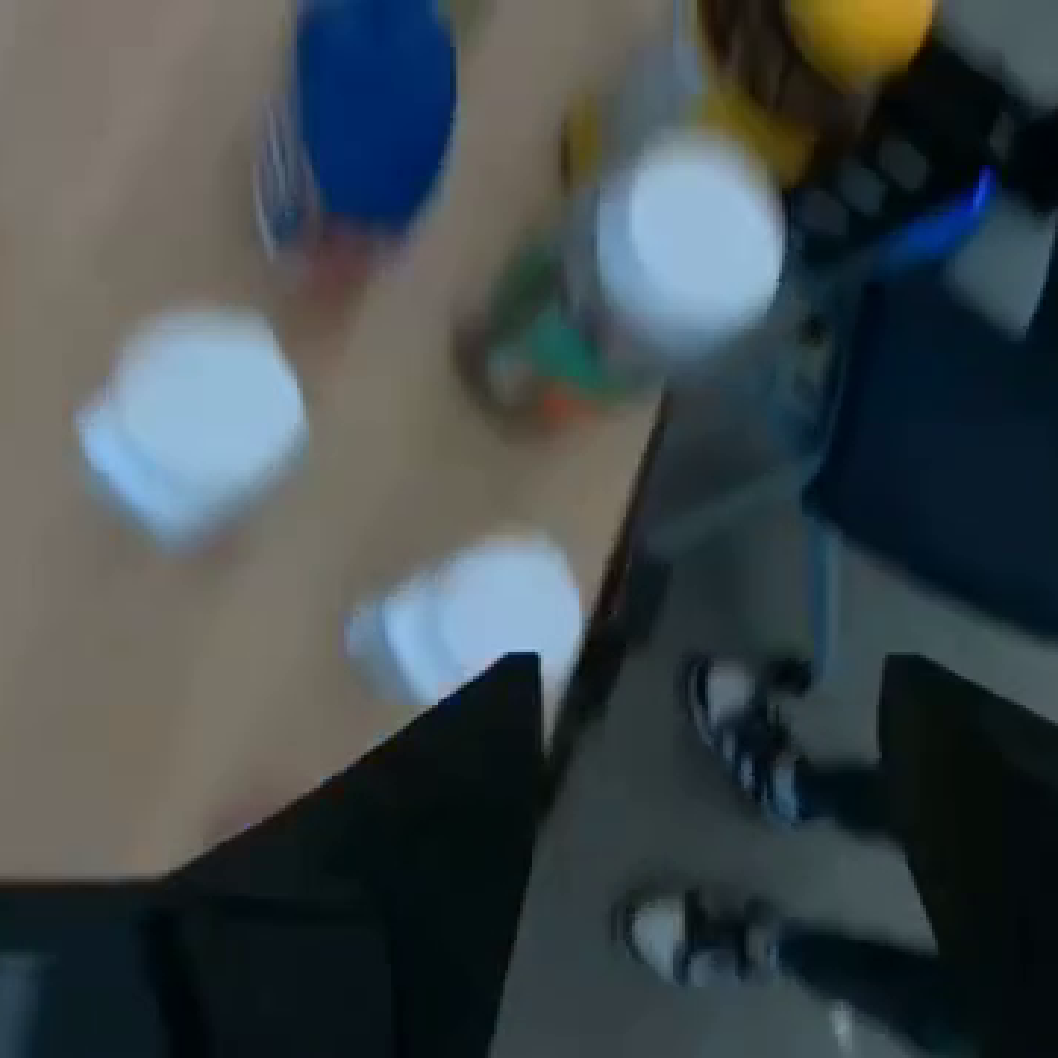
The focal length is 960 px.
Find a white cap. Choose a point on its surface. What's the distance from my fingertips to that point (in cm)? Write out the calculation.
Where the fingertips would meet: at (720, 704), depth: about 11.0 cm
White cap: at (689, 216), depth: about 25.1 cm
Forward = object depth - fingertip depth = 25.1 - 11.0 = 14.1 cm
Right of the fingertips: about 0.5 cm
Down from the fingertips: about -10.4 cm
Straight-line distance = sqrt(forward^2 + right^2 + down^2) = sqrt(14.1^2 + 0.5^2 + (-10.4)^2) = 17.5 cm
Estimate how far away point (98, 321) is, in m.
0.281
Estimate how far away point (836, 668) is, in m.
1.539
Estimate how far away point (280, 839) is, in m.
0.063
